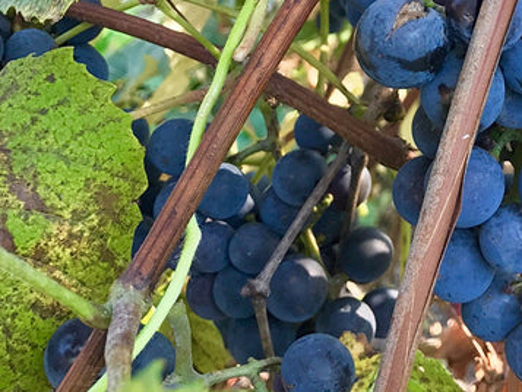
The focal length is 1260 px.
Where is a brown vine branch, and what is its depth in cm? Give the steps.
Position in the image: (274, 89)
Edges: (78, 2), (408, 154)
Size in the image = √((408 - 78)² + (154 - 2)²) = 363 px
True size ≈ 8.7 cm
Distance from the camera = focal length × true size / size in the image = 1260 × 8.7 / 363 = 30.2 cm
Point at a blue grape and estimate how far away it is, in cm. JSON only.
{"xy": [401, 41], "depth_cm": 23.6}
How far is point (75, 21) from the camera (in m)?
0.315
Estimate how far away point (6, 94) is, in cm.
27.5
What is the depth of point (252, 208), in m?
0.320
